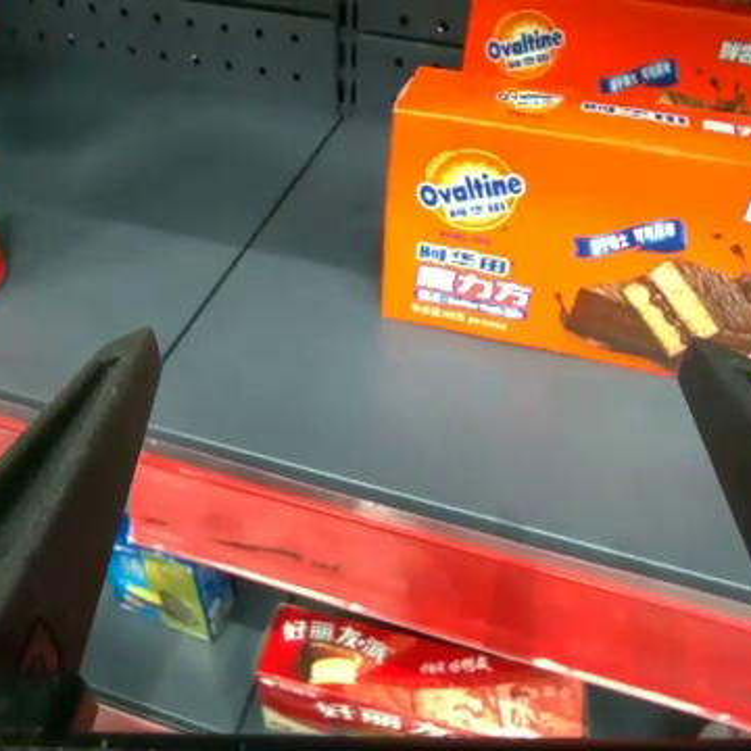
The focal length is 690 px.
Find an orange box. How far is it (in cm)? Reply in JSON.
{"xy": [628, 220], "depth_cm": 24.8}
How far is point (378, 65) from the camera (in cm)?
43.0
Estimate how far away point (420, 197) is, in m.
0.262
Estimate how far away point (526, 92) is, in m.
0.247
